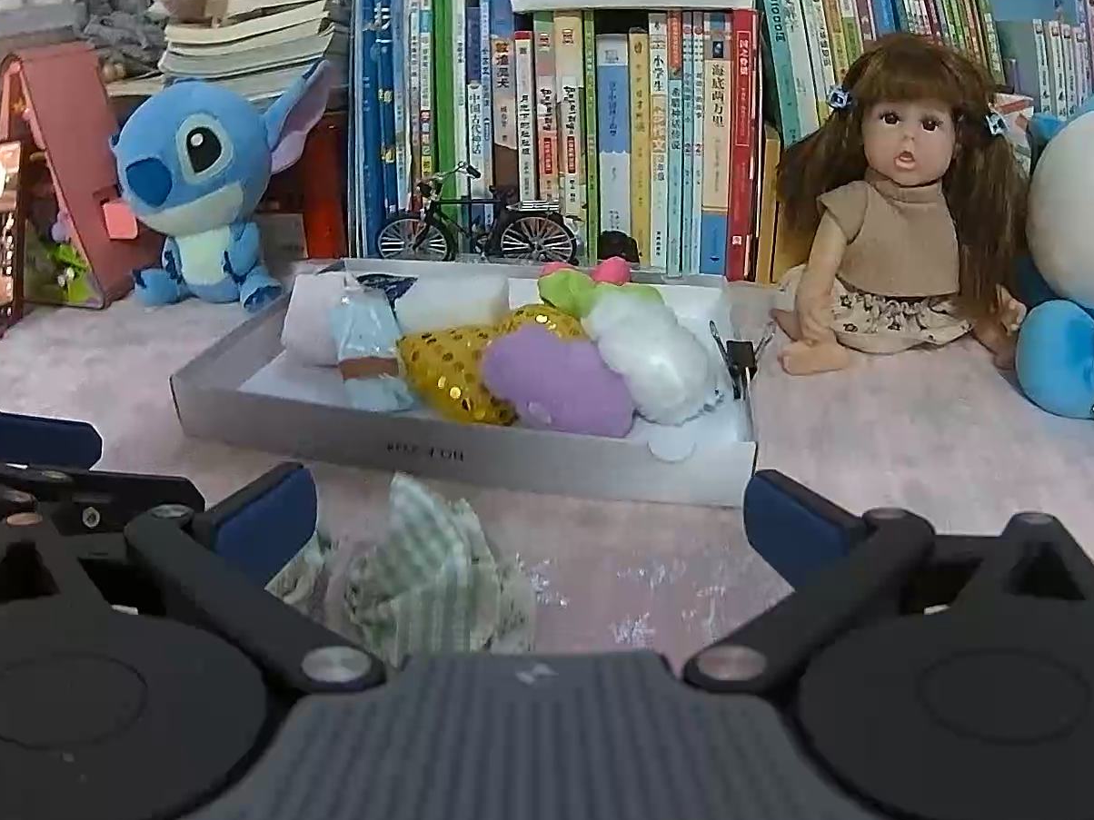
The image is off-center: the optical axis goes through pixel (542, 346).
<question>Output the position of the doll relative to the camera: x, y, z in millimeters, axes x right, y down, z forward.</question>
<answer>(249, -69, 421)</answer>
